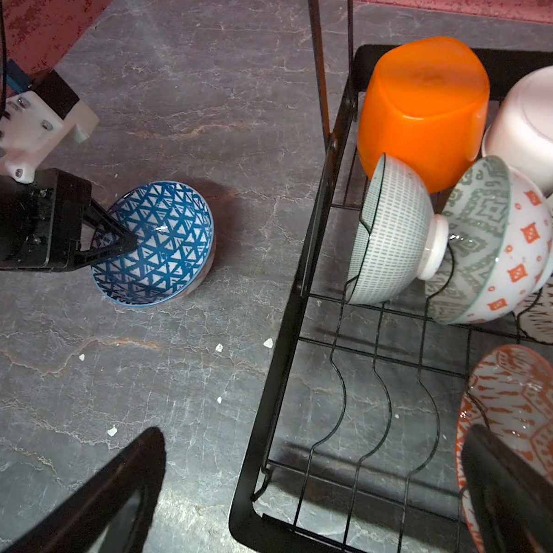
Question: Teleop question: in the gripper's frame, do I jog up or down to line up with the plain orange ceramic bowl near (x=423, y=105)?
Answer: You'd move up.

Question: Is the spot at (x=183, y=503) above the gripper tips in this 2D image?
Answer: No.

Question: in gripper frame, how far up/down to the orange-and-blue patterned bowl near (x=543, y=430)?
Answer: You'd move 0.098m down.

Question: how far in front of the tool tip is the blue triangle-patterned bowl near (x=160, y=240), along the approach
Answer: Around 0.237m to go.

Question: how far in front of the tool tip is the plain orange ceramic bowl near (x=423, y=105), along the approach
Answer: Around 0.204m to go.

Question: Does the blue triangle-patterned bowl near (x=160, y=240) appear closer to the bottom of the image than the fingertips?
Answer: No.

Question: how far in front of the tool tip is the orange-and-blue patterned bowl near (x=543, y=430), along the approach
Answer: Around 0.078m to go.

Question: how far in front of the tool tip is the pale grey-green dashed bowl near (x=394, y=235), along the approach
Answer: Around 0.123m to go.

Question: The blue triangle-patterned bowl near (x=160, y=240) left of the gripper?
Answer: Yes.

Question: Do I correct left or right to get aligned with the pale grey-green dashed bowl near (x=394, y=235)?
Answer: Right for the pale grey-green dashed bowl near (x=394, y=235).

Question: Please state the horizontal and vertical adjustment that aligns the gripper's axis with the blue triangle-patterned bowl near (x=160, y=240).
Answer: Move the gripper 0.150m left and 0.032m down.

